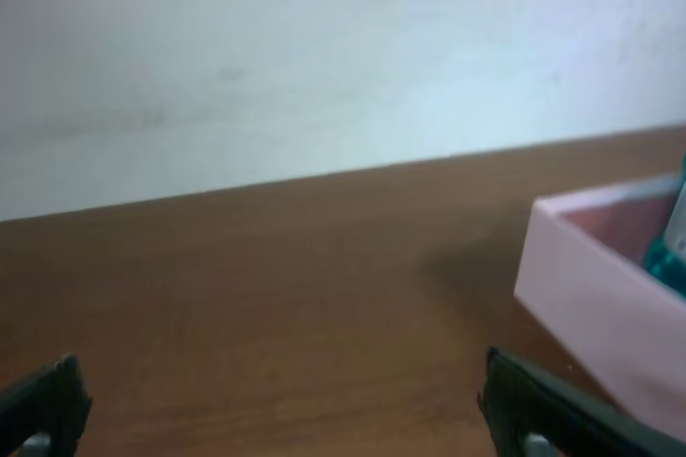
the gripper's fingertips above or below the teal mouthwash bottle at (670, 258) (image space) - below
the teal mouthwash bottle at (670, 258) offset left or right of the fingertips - 305 mm right
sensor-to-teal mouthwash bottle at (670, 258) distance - 325 mm
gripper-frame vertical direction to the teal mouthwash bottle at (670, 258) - down
